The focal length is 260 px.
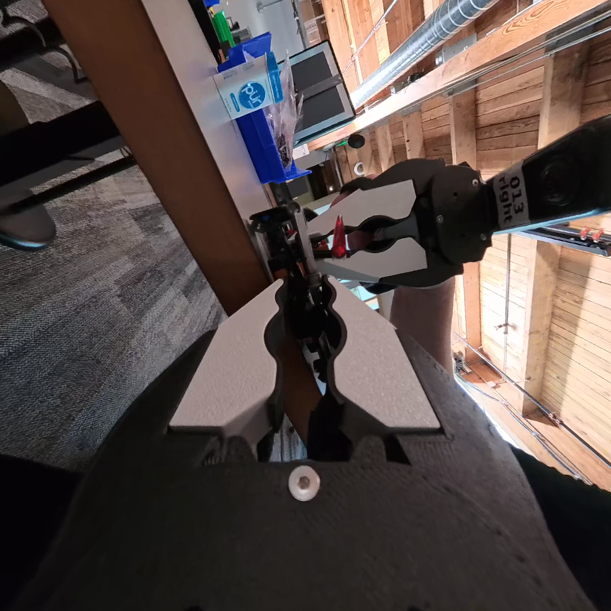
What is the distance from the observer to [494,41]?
207.2 centimetres

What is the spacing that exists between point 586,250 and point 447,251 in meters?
2.997

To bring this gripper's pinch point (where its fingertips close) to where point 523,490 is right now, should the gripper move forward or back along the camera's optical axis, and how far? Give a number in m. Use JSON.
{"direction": "back", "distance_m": 0.100}

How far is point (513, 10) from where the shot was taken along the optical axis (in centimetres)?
236.4

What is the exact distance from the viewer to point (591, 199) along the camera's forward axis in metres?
0.124

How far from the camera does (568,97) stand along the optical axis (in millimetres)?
2132

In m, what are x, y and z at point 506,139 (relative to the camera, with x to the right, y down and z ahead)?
(2.294, -1.895, 2.927)

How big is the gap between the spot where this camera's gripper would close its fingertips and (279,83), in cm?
29.8

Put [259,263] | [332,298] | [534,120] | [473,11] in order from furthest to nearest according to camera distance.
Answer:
1. [534,120]
2. [473,11]
3. [259,263]
4. [332,298]

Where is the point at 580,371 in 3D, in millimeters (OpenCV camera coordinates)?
(3333, 805, 3109)

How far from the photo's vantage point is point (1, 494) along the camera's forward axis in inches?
11.67

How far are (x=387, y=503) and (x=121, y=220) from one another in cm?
164.6

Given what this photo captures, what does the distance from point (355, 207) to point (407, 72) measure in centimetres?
472.6

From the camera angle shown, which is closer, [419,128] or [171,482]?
[171,482]

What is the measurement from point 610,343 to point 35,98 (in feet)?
15.374

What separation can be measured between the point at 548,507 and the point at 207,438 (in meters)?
0.387

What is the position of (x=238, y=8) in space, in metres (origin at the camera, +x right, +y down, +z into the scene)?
(-1.187, -5.247, 4.523)

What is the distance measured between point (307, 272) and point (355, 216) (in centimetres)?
6.3

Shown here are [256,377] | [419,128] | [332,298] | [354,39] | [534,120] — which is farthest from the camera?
[354,39]

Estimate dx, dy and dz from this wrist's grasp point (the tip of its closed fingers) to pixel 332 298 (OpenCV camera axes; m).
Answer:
(0.012, 0.012, -0.038)

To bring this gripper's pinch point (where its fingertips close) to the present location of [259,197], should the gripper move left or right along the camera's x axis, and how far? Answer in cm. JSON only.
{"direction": "left", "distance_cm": 5.8}

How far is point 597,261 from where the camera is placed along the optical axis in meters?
2.482

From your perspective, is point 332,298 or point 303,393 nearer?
point 332,298

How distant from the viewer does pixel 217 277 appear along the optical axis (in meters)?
0.140

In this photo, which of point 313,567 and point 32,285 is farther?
point 32,285

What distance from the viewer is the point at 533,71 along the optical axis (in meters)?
2.427

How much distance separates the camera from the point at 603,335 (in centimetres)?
267.9
